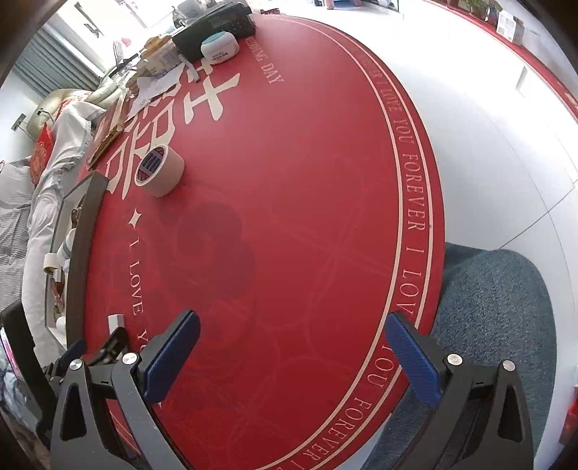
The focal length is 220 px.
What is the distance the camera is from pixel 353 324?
129 mm

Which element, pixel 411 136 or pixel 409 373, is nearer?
pixel 409 373

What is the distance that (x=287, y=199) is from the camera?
163mm

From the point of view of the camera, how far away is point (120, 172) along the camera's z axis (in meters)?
0.261

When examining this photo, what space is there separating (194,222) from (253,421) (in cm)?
17.0

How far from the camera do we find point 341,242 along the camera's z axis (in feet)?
0.474

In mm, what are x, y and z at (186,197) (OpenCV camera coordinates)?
(-102, -48, 195)

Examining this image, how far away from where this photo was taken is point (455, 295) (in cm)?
10.9

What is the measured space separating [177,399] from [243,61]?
1.450 feet

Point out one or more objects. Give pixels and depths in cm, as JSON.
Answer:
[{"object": "block", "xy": [116, 321], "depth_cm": 17.2}, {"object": "tape roll", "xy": [161, 170], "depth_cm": 17.9}]

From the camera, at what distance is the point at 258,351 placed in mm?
139

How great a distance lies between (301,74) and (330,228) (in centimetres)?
20.1

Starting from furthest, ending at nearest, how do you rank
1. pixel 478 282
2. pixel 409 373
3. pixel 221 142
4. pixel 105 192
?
pixel 105 192 > pixel 221 142 > pixel 478 282 > pixel 409 373

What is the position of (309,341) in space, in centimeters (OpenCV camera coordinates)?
(1.2, 6.0, 13.3)

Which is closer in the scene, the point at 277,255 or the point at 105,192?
the point at 277,255

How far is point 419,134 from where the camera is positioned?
14.9 centimetres

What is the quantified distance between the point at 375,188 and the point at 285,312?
0.107 metres

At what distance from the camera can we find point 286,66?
219 millimetres
